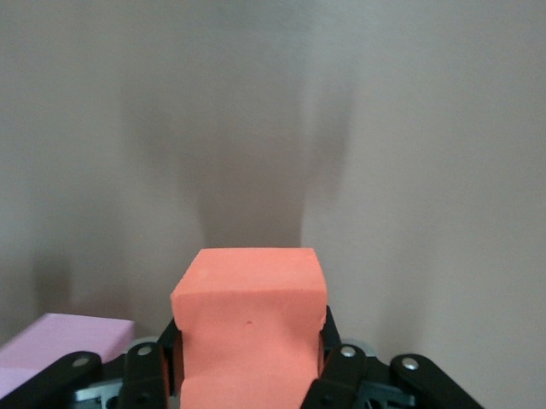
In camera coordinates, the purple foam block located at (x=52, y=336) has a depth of 21.5 cm.
